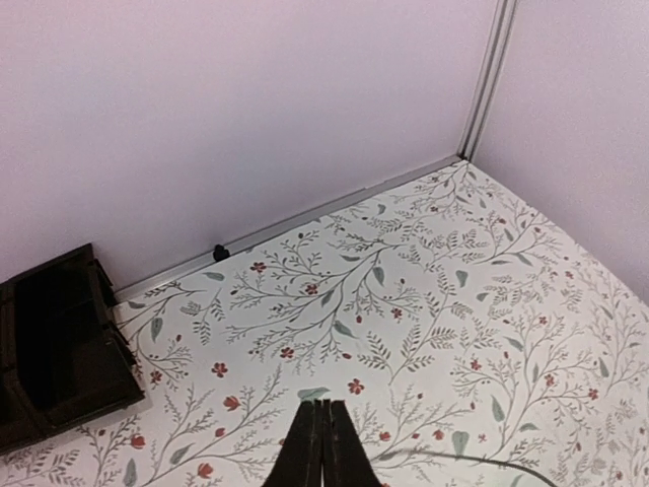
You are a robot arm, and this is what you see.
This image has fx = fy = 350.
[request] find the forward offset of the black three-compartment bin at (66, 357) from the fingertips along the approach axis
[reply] About 6.2 inches
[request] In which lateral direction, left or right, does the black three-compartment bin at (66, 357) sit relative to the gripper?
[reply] Left
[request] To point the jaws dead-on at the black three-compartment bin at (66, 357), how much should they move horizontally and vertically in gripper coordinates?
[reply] 11.7 inches to the left, then 6.7 inches down
